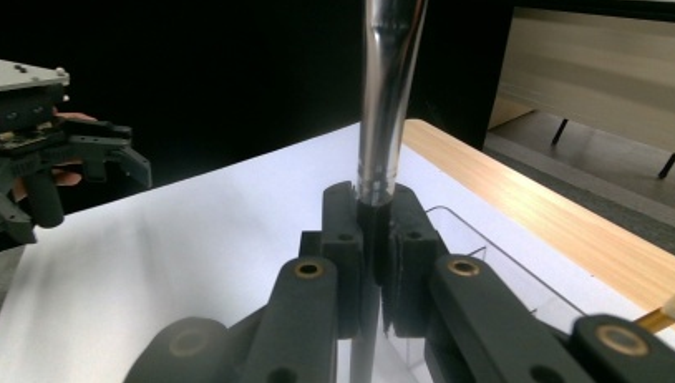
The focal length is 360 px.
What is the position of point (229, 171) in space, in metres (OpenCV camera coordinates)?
(-0.157, -0.029, 0.524)

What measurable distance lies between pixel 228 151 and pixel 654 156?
1715mm

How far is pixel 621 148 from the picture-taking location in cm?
159.1

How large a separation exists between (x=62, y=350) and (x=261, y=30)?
2.433 ft

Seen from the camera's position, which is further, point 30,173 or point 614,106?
point 614,106

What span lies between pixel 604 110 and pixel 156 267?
145.4 cm

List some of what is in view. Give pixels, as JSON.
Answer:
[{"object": "slim black-and-silver brush", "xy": [387, 92]}]

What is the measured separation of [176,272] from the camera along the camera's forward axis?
370mm

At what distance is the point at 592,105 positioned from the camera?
4.168 ft

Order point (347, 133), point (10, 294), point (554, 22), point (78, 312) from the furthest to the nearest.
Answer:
point (554, 22) > point (347, 133) > point (10, 294) > point (78, 312)

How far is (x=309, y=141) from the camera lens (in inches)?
22.51

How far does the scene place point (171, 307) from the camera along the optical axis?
0.333 m

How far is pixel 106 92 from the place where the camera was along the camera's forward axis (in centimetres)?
76.0

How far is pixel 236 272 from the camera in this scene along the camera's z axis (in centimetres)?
36.0

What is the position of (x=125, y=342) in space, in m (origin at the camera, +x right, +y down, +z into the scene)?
(-0.184, 0.131, 0.308)

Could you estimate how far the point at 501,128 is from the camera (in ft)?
6.114

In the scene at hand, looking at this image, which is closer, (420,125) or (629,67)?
(420,125)

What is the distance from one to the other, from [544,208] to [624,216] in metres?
1.152
